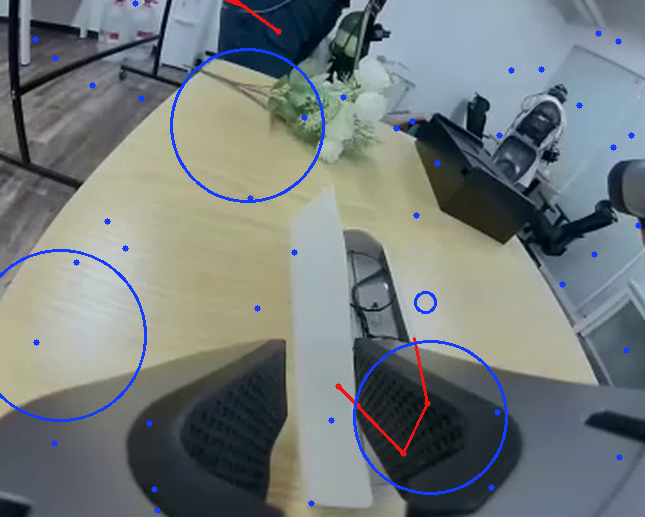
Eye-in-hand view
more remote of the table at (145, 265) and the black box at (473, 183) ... the black box
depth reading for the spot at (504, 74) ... 2622 mm
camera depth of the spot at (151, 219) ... 176 mm
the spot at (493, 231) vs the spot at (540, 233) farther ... the spot at (540, 233)
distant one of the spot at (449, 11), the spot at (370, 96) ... the spot at (449, 11)
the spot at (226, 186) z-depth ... 228 mm
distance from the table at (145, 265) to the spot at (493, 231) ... 463 mm
